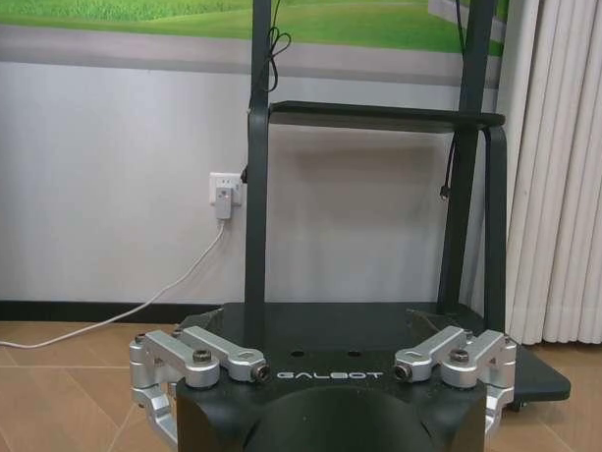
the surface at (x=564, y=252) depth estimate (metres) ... 1.001
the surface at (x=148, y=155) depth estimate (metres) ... 1.024
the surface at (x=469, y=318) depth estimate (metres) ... 1.016
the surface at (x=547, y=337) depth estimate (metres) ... 1.034
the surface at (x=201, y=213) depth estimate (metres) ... 1.062
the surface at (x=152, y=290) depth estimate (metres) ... 1.091
